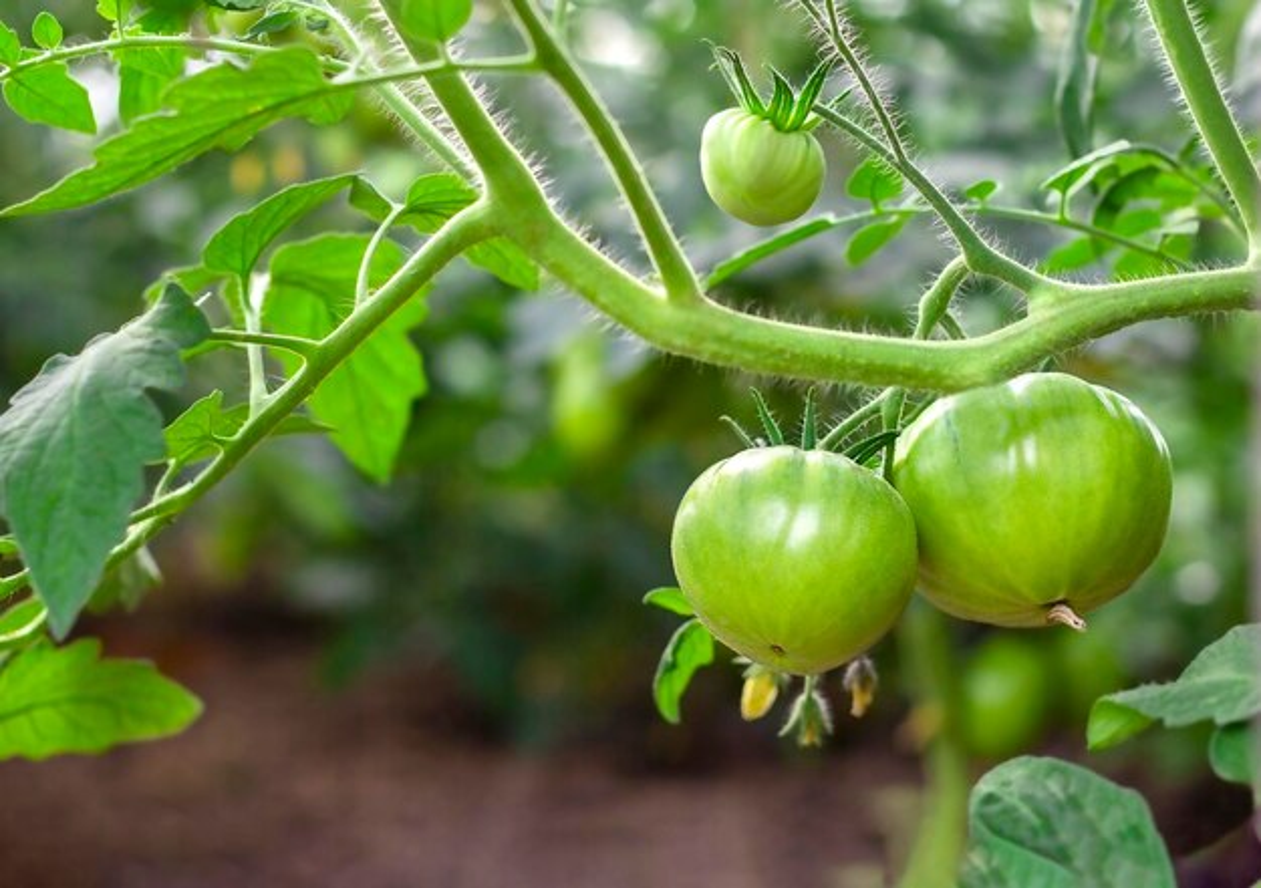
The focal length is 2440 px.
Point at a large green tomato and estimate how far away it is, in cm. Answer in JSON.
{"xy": [1034, 498], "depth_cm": 58.1}
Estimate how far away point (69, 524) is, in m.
0.54
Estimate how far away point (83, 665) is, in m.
0.74
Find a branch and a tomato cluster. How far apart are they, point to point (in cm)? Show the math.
Branch: pixel (867, 349), depth ≈ 58.1 cm
Tomato cluster: pixel (935, 518), depth ≈ 59.6 cm
Difference in the image plane ≈ 4.5 cm
Depth difference = 59.6 - 58.1 = 1.5 cm
Straight-line distance = sqrt(difference in the image plane^2 + depth difference^2) = sqrt(4.5^2 + 1.5^2) = 4.7 cm
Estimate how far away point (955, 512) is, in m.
0.59
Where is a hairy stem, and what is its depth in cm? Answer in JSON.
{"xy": [333, 353], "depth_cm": 59.7}
